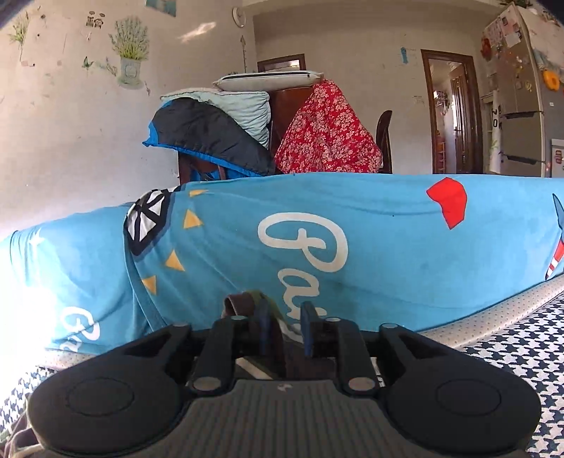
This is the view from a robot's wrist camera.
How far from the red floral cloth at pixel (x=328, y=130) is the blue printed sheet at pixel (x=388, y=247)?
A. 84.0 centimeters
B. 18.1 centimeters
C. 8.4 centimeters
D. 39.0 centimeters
A
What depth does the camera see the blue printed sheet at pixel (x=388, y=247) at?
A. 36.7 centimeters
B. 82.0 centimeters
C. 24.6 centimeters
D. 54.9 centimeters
C
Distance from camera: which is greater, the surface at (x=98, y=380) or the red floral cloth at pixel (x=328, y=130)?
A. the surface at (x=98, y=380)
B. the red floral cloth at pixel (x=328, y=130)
B
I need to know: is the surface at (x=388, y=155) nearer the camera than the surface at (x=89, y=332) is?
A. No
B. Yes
A
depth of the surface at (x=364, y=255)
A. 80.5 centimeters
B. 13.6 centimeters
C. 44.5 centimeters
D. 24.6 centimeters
D
